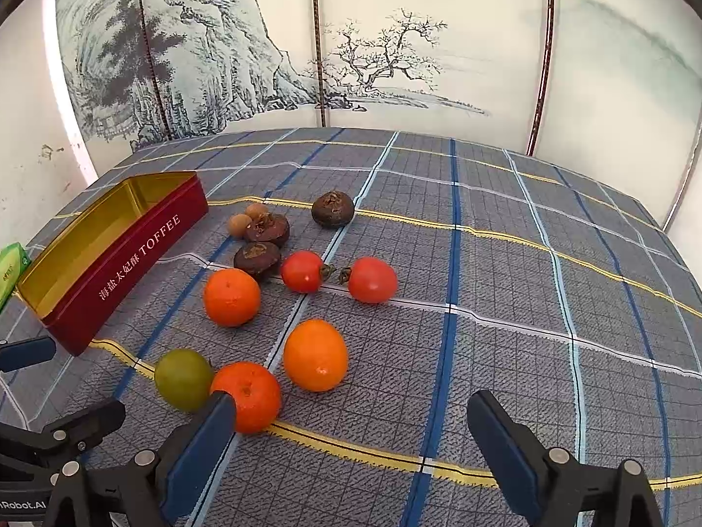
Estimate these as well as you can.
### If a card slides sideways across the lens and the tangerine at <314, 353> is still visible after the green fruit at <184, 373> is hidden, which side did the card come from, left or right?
Left

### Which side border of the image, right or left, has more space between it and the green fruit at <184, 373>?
Right

